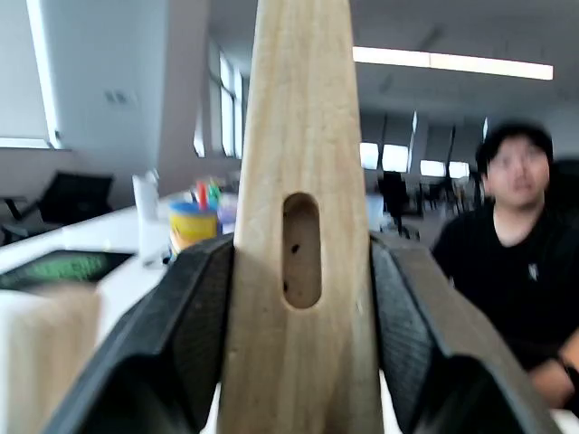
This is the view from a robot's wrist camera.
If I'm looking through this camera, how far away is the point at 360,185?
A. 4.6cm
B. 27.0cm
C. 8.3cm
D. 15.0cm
C
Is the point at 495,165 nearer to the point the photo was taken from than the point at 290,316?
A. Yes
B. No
B
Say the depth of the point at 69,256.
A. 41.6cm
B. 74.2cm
B
